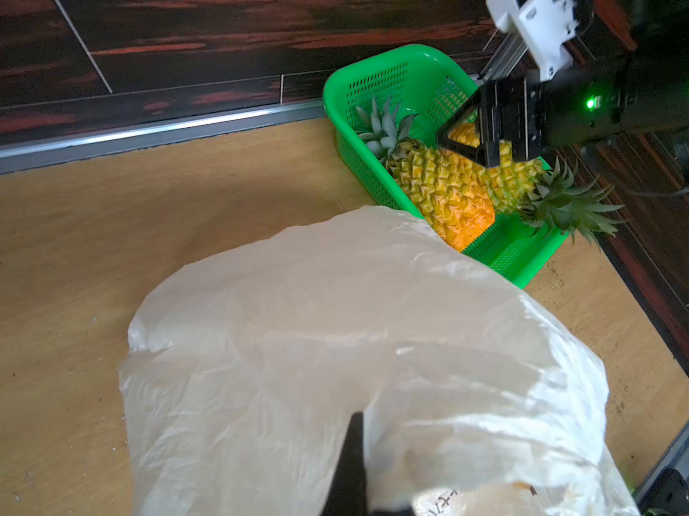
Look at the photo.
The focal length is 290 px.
Is it the spot at (400, 127) or the spot at (445, 144) that's closer to the camera? That's the spot at (445, 144).
What's the z-distance of the spot at (147, 50) from the camera? Close to 34.7 cm.
So how far away from us is the spot at (669, 436) in this picture? Roughly 43.6 cm from the viewpoint.
